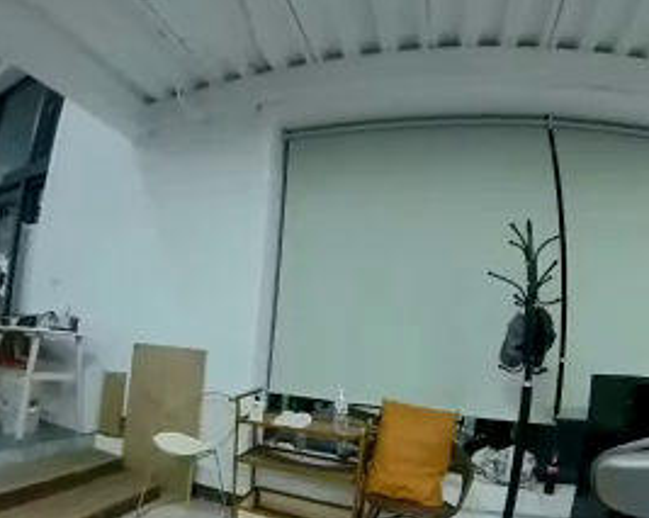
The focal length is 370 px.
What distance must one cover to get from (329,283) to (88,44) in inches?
87.11

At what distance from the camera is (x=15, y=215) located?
11.219 feet

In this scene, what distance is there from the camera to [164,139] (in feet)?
8.781

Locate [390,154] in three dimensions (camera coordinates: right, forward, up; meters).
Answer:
(0.425, 2.433, 0.672)

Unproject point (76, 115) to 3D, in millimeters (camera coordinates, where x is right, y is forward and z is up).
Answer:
(-2297, 3067, 1513)

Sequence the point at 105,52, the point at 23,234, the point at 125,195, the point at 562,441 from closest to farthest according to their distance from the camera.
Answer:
the point at 562,441, the point at 105,52, the point at 125,195, the point at 23,234

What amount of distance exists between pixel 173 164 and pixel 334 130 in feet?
3.832

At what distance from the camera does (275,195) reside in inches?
96.66

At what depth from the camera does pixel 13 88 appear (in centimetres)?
406.5

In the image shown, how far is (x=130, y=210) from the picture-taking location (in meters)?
2.603

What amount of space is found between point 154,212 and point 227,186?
23.97 inches

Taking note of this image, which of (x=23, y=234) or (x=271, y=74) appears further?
(x=23, y=234)

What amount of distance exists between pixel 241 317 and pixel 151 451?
1.107 meters

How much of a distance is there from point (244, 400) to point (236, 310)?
0.573 m

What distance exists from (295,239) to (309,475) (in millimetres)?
1457

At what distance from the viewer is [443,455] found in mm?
1614

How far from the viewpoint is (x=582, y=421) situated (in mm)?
1718

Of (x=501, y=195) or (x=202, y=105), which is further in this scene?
(x=202, y=105)

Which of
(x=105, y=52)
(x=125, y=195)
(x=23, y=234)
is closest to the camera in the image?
(x=105, y=52)

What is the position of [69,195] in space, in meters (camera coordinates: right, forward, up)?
(-2.224, 2.842, 0.667)

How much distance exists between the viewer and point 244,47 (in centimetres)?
225.4

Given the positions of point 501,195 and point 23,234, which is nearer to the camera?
point 501,195

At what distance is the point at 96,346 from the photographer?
2.389 m
